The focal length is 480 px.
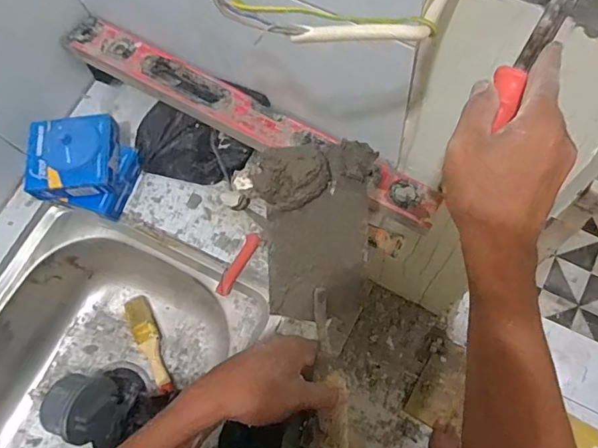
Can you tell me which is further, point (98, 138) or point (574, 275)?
point (574, 275)

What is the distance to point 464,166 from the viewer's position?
30.7 cm

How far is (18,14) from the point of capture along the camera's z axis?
0.678m

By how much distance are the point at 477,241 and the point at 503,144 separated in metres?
0.064

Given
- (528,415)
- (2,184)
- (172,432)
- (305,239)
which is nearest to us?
(528,415)

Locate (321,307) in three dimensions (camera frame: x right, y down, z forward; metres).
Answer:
(0.024, 0.084, 0.472)

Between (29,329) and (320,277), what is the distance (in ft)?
1.731

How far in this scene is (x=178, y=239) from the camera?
0.710 meters

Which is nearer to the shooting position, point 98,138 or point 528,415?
point 528,415

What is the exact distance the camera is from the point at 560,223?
3.803 feet

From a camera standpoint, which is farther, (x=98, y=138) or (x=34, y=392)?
(x=34, y=392)

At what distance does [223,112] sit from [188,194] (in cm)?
13.1

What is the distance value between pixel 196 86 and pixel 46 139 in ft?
0.694

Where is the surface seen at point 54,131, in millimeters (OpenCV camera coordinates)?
(-326, -122, 695)

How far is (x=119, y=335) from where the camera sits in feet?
2.634

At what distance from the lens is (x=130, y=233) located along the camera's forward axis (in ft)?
2.377

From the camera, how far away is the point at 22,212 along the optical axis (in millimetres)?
758

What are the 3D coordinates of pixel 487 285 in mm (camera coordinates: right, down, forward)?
(127, 42, 307)

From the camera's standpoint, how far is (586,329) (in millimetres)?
1415

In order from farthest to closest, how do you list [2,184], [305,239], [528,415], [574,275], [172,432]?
[574,275]
[2,184]
[305,239]
[172,432]
[528,415]

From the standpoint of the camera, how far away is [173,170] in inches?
28.42

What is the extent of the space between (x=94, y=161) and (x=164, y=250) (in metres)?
0.150
